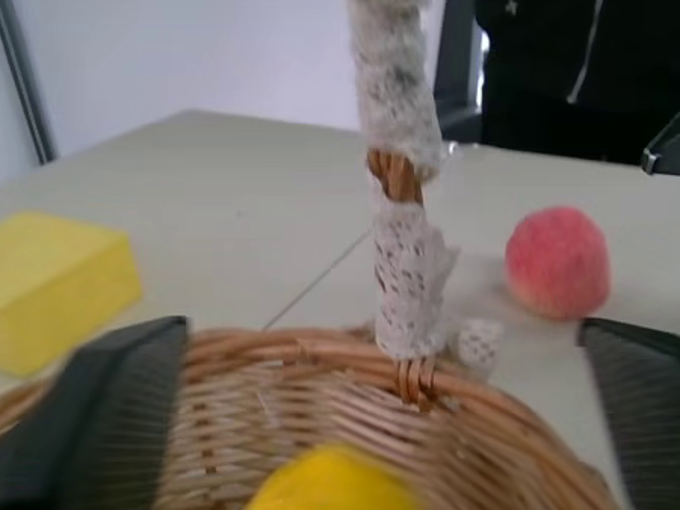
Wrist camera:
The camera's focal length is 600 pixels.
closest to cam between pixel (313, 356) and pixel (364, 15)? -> Pixel (364, 15).
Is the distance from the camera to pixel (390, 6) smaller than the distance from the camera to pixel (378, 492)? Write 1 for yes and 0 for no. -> 1
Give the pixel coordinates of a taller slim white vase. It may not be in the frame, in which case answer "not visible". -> not visible
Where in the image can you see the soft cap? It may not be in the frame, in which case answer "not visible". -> not visible
